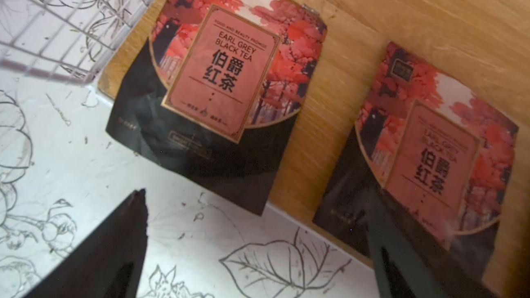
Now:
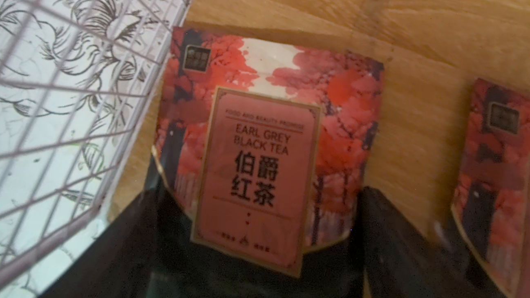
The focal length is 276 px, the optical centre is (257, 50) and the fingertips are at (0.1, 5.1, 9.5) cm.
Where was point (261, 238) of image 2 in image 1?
[217, 112]
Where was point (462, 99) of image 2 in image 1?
[377, 55]
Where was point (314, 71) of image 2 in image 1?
[282, 15]
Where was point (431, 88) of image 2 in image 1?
[357, 43]
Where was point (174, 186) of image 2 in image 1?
[159, 62]
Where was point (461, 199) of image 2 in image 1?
[362, 117]
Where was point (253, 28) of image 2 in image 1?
out of view
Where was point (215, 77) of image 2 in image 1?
out of view
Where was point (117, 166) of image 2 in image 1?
[113, 49]
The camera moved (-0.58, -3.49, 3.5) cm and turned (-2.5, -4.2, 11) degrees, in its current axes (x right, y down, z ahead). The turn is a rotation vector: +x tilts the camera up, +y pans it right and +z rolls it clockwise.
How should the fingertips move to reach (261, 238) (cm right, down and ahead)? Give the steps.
In image 1: (217, 112)
Lens distortion: small
Corrected for the turn = (217, 112) rotated by (2.5, 4.2, -11) degrees = (249, 104)
Disparity in y = 104 - 238 = -134 px
Pixels from centre = 104 - 50 = 54 px
Depth = (focal length * move down - pixels from centre * move ahead) / disparity = (276 * (-3.49) - 54 * 3.5) / (-134) = (-963.24 - 189) / (-134) = -1152.24 / (-134) = 8.6 cm
Right of the camera ≈ 0.1 cm
Down from the camera ≈ 5.5 cm
Offset = (right, down, depth) - fingertips = (0.1, 5.5, 8.6) - (0.1, 5.1, 9.5) = (0.0, 0.4, -0.9) cm
Between the fingers? yes
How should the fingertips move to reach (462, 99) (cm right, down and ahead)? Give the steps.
In image 1: (377, 55)
Lens distortion: small
Corrected for the turn = (377, 55) rotated by (2.5, 4.2, -11) degrees = (400, 17)
Disparity in y = 17 - 99 = -82 px
Pixels from centre = 17 - 50 = -33 px
Depth = (focal length * move down - pixels from centre * move ahead) / disparity = (276 * (-3.49) - (-33) * 3.5) / (-82) = (-963.24 - (-115.5)) / (-82) = -847.74 / (-82) = 10.3 cm
Right of the camera = (x - centre x) * depth / focal length = (462 - 257) * 10.3 / 276 = 7.7 cm
Down from the camera = (y - centre y) * depth / focal length = (99 - 50) * 10.3 / 276 = 1.8 cm
Offset = (right, down, depth) - fingertips = (7.7, 1.8, 10.3) - (0.1, 5.1, 9.5) = (7.6, -3.3, 0.8) cm
Between the fingers? no
